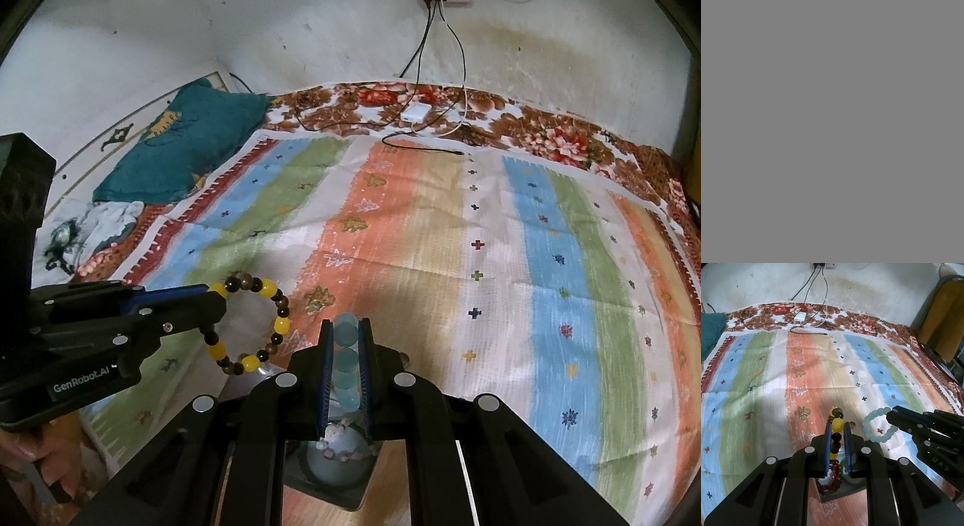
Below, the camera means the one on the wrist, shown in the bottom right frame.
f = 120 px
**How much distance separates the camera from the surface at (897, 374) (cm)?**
53.5 cm

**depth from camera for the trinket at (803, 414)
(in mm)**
300 mm

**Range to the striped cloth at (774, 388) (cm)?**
32.6 cm

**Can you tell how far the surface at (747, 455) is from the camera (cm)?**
19.4 cm

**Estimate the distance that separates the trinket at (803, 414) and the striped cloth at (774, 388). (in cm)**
11.5 cm

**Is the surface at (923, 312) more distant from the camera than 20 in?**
Yes

